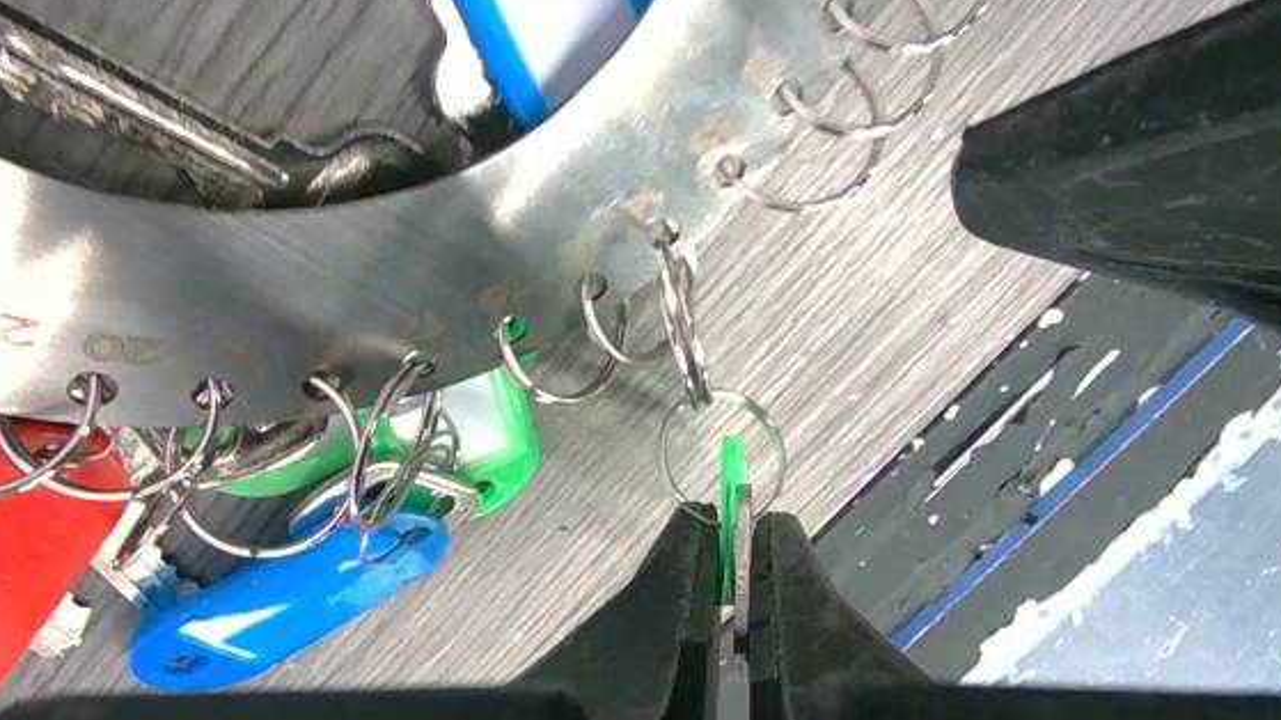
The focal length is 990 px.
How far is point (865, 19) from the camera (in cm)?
13.1
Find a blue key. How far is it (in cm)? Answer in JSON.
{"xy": [283, 601], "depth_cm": 13.8}
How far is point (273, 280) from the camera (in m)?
0.110
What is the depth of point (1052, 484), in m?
0.244
